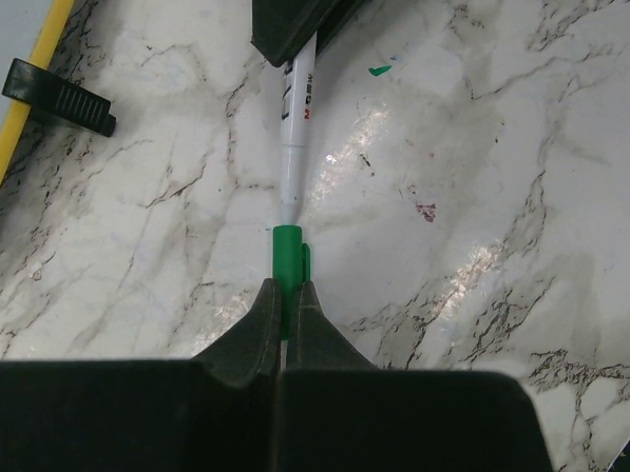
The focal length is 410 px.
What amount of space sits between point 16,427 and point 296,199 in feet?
0.440

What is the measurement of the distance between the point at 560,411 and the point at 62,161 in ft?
0.709

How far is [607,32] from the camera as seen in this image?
0.553 ft

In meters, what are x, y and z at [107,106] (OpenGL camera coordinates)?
(-0.078, 0.049, -0.154)

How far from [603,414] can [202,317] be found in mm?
153

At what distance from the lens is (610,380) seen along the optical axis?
0.500ft

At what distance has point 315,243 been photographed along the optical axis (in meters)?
0.160

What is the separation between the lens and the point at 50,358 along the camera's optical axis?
15.7 centimetres

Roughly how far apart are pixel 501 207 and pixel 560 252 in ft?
0.092

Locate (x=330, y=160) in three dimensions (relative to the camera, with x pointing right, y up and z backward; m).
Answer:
(0.006, 0.030, -0.164)

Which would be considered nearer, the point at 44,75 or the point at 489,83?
the point at 44,75

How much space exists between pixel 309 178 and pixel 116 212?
78mm

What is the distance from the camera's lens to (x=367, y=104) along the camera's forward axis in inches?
6.55

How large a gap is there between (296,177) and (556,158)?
10.3 cm

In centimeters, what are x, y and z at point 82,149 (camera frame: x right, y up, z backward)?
(-9.5, 3.5, -16.6)

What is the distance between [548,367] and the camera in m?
0.153

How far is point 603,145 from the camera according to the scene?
163 mm

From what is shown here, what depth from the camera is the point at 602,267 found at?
0.516 feet

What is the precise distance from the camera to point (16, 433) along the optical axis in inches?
1.16

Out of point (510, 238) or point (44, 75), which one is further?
point (510, 238)

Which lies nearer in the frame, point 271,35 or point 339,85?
point 271,35
